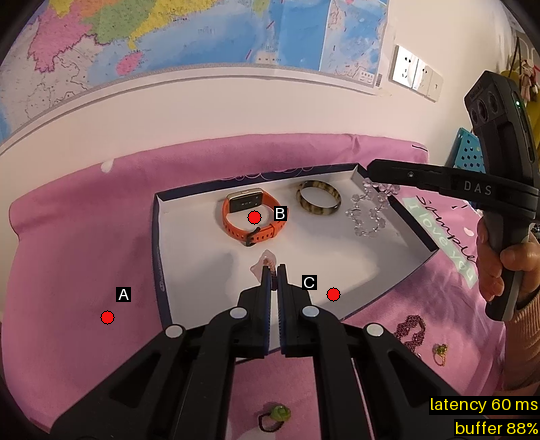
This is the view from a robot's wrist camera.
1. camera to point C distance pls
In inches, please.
7.1
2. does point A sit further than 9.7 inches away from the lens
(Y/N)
N
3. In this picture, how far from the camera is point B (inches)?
9.3
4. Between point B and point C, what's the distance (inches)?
4.8
